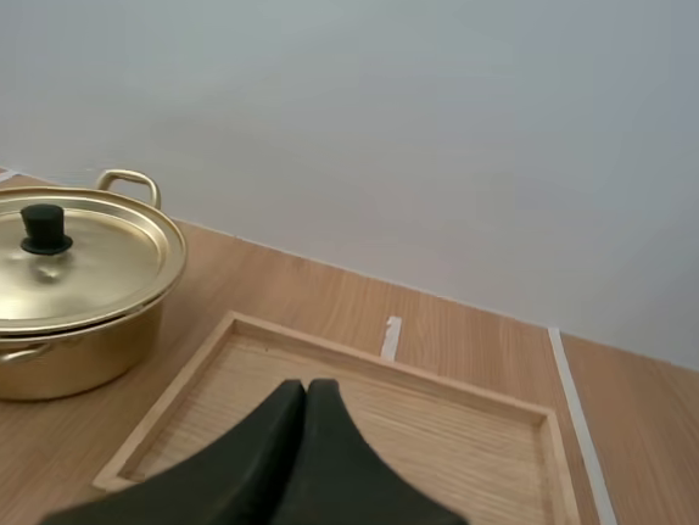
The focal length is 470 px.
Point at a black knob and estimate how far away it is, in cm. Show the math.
Position in the image: (44, 219)
Endpoints: (46, 204), (46, 255)
Span in pixels = 255 - 204 = 51 px
Real span ≈ 3.2 cm
Distance = focal length × real span / span in pixels = 470 × 3.2 / 51 = 29.5 cm
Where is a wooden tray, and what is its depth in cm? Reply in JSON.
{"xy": [482, 451], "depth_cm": 32.4}
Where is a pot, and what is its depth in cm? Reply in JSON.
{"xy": [76, 268], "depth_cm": 29.0}
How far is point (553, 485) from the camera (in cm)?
30.4
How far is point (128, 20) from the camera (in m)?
0.418
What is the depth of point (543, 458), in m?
0.329
